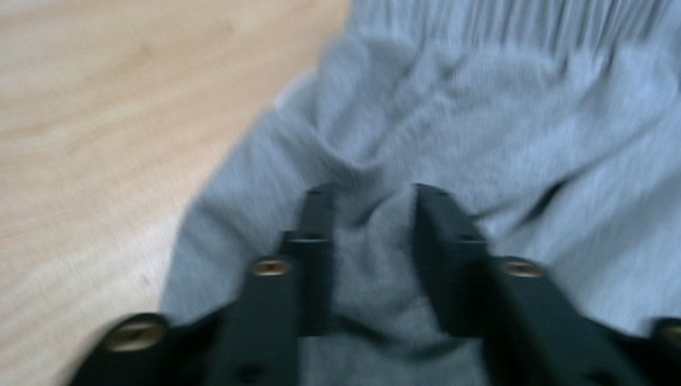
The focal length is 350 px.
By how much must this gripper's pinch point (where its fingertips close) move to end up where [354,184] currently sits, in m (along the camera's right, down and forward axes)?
(-0.004, -0.011, 0.019)

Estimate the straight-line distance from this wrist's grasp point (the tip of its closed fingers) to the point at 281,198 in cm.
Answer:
3.2

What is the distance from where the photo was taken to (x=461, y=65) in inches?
6.80

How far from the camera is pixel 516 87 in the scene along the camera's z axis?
17.0cm

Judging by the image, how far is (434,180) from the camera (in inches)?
5.43

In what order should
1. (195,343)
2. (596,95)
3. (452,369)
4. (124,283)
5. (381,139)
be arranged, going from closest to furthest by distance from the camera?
(195,343) < (452,369) < (124,283) < (381,139) < (596,95)

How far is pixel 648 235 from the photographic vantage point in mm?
128

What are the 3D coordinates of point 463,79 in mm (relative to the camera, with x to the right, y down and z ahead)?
(59, -55, 168)

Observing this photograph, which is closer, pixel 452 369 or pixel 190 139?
pixel 452 369

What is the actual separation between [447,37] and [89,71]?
0.177m

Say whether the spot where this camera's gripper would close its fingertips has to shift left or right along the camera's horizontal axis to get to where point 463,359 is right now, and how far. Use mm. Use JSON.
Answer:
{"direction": "right", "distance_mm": 24}

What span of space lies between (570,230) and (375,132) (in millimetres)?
85

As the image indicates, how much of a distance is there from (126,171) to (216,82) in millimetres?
58

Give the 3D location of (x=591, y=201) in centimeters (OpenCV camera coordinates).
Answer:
(9.9, 0.3, 13.6)

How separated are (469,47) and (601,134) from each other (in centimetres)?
7.5

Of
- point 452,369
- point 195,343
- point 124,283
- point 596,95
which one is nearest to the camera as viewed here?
point 195,343

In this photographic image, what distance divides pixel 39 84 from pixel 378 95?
0.521 ft

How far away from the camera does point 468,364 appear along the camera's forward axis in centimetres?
9.6

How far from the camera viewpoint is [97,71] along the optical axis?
0.167 m

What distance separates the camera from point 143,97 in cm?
16.2

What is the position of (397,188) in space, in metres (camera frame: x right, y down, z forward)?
(0.021, -0.002, 0.132)

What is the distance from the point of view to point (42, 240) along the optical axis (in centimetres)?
13.2

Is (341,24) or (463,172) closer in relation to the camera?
(463,172)

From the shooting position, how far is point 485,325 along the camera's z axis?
0.229ft

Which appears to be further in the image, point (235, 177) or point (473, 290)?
point (235, 177)

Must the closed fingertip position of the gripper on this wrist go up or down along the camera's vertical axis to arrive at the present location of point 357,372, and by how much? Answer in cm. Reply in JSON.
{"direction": "down", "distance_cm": 4.1}
